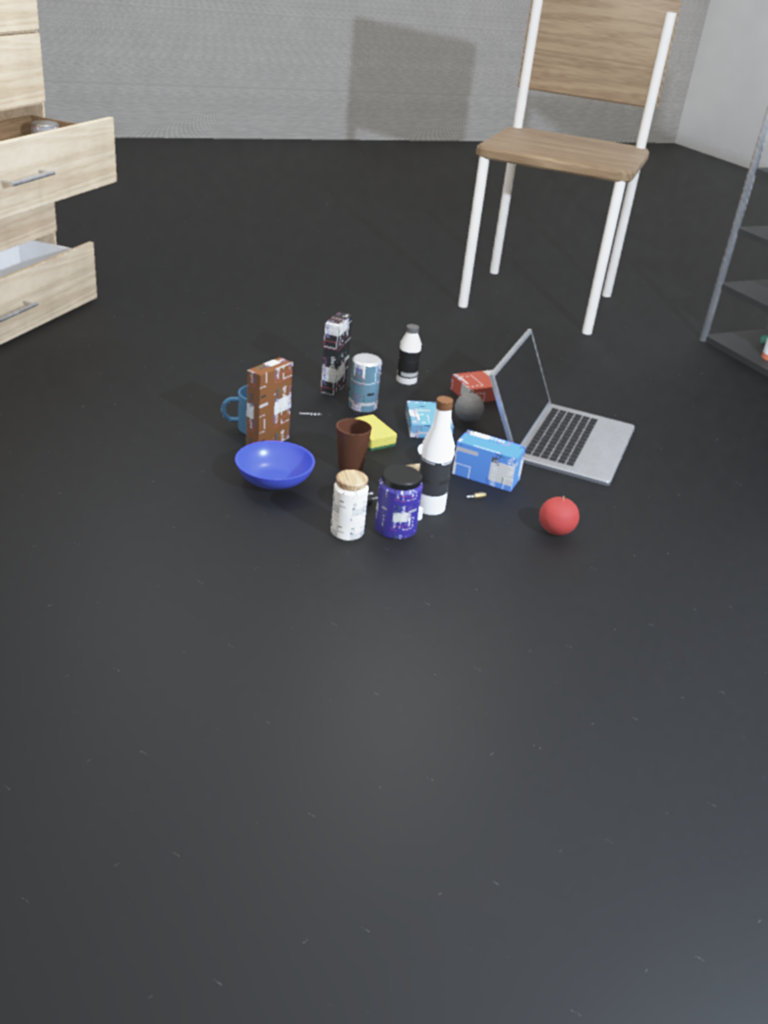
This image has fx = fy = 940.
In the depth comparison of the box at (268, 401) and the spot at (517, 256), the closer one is the box at (268, 401).
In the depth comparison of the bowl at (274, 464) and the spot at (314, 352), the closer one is the bowl at (274, 464).
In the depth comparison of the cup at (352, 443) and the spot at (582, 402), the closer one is the cup at (352, 443).
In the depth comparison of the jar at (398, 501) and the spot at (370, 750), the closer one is the spot at (370, 750).
